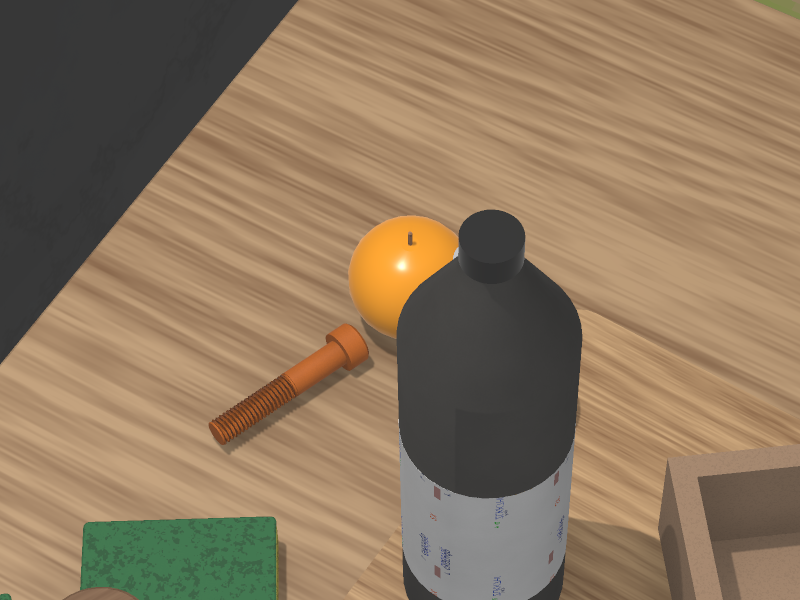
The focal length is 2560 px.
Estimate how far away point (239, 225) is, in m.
1.542
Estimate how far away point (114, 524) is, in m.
1.394
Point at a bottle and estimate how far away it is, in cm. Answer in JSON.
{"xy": [487, 422], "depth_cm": 119.2}
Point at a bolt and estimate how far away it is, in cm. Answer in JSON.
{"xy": [293, 382], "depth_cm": 145.4}
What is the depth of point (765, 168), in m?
1.561
